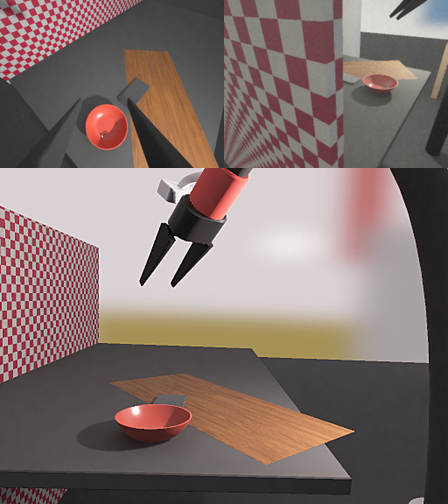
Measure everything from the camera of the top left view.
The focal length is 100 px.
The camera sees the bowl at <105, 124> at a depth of 41 cm.
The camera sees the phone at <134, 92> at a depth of 49 cm.
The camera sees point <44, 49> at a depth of 54 cm.
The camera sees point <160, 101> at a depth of 48 cm.
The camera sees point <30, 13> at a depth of 40 cm.
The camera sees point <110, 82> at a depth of 52 cm.
